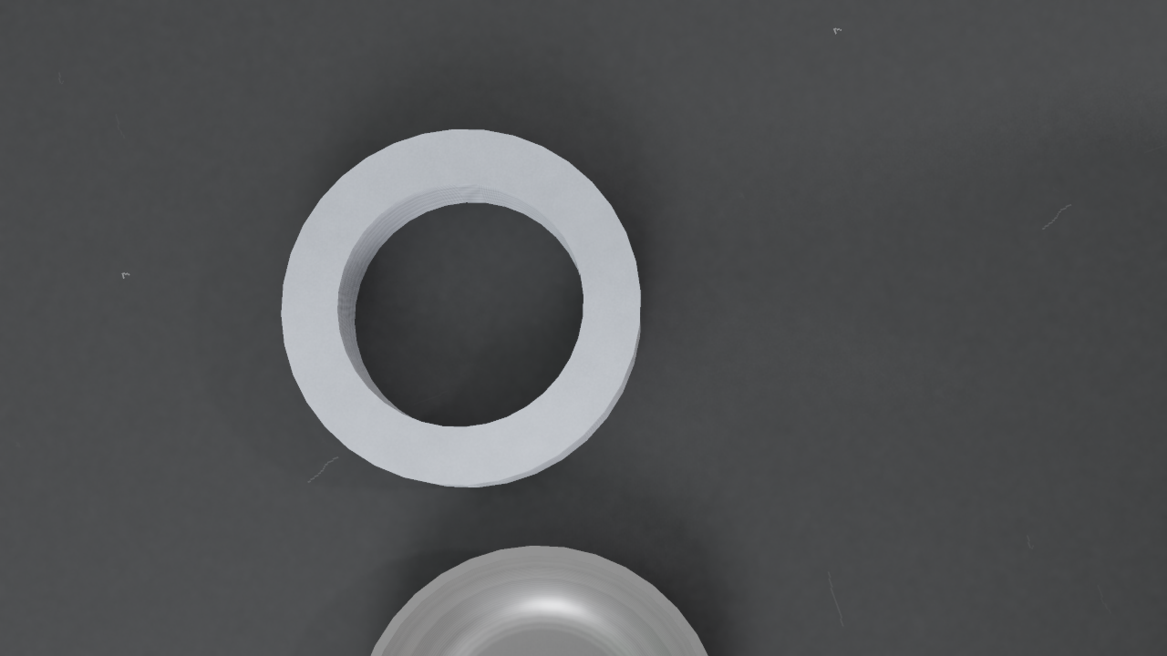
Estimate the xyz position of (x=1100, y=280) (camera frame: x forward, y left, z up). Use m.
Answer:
(0.412, -0.165, 0.015)

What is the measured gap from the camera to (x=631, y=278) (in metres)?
0.395

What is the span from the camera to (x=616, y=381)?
39.1 cm

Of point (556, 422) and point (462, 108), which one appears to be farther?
point (462, 108)

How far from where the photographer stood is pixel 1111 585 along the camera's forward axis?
39.8 centimetres

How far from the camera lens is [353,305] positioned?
419mm

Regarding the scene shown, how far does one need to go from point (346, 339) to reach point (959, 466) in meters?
0.196

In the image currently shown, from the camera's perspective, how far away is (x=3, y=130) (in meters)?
0.438

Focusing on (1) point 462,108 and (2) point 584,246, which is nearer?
(2) point 584,246

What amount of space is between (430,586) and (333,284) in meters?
0.097

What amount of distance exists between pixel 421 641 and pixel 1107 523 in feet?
0.703

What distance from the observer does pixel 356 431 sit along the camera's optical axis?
39.2cm

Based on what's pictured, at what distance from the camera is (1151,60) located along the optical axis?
1.386 ft

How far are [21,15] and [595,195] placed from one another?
212 millimetres

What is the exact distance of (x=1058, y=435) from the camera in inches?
15.97

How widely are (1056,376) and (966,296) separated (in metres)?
0.037

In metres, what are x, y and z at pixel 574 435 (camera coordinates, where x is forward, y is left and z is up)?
(0.389, 0.003, -0.032)

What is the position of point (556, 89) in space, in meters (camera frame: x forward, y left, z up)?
(0.431, 0.009, 0.079)

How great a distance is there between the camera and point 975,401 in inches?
16.08

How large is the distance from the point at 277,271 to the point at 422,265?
4.8 cm
